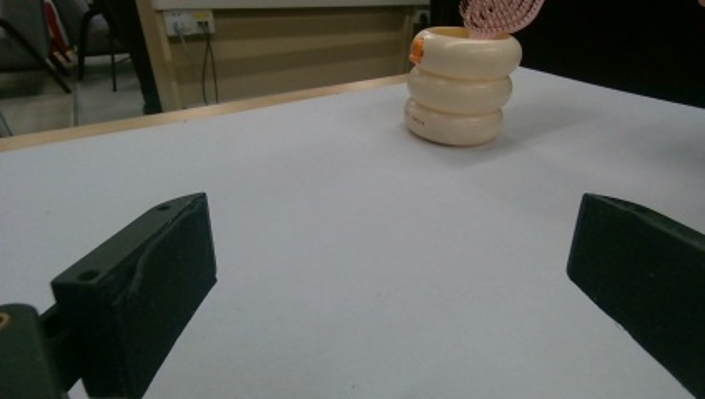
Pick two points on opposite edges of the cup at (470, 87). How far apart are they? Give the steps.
True span ≈ 9.7 cm
Opposite edges: (408, 81), (511, 92)
Span in the image = √((511 - 408)² + (92 - 81)²) = 104 px
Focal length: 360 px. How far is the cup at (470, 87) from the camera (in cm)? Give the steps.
Distance from the camera = focal length · true span / span in the image = 360 · 9.7 / 104 = 33.6 cm
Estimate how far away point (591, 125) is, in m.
0.420
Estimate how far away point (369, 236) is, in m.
0.236
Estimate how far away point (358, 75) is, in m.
1.798
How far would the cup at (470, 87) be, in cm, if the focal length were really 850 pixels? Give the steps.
Distance from the camera = focal length · true span / span in the image = 850 · 9.7 / 104 = 79.3 cm
